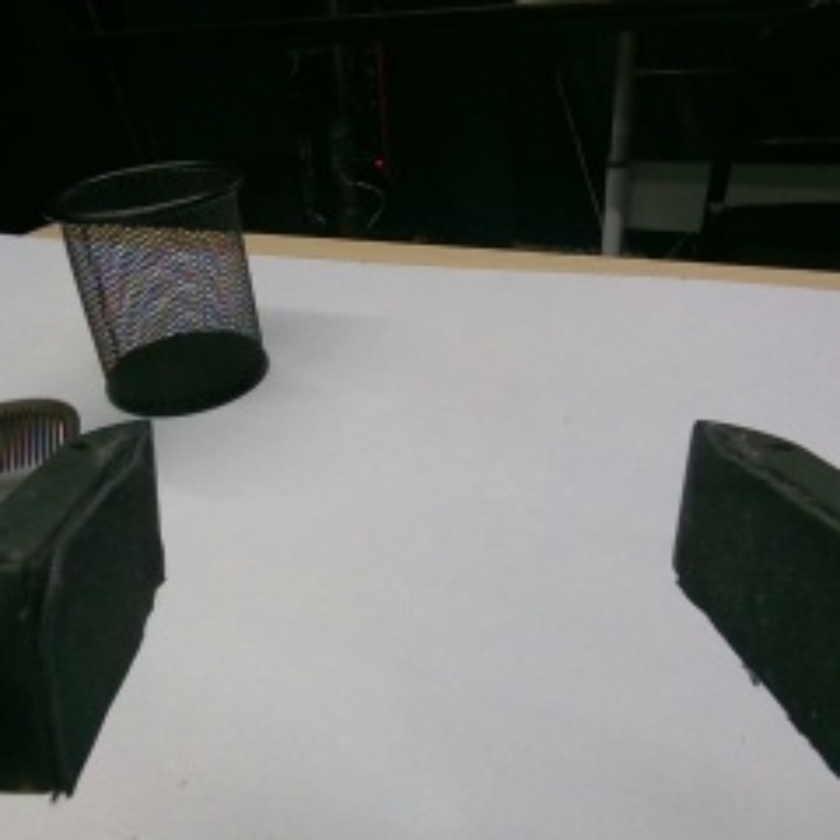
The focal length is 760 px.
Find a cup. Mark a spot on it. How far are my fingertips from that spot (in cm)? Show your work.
Where the fingertips would meet: at (412, 463), depth ≈ 11.2 cm
Cup: at (148, 218), depth ≈ 30.9 cm
Forward = object depth - fingertip depth = 30.9 - 11.2 = 19.7 cm
Right of the fingertips ≈ -9.1 cm
Down from the fingertips ≈ -8.8 cm
Straight-line distance = sqrt(forward^2 + right^2 + down^2) = sqrt(19.7^2 + (-9.1)^2 + (-8.8)^2) = 23.4 cm
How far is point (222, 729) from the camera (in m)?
0.21
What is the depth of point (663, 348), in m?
0.37
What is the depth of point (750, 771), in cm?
18.1
